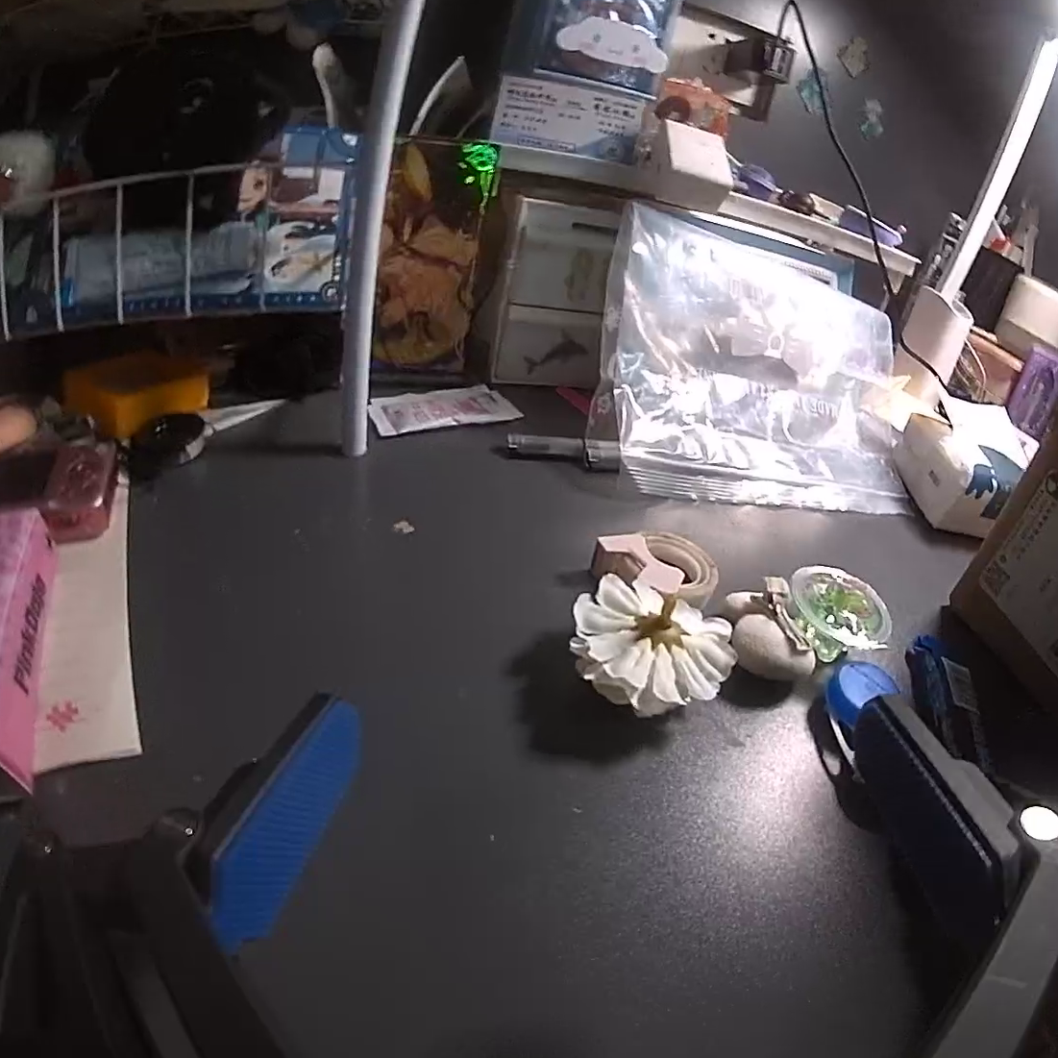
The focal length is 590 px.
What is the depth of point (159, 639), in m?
0.158
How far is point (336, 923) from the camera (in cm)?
10.9
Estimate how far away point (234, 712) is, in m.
0.149
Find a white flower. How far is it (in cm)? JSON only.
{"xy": [650, 654], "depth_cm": 18.0}
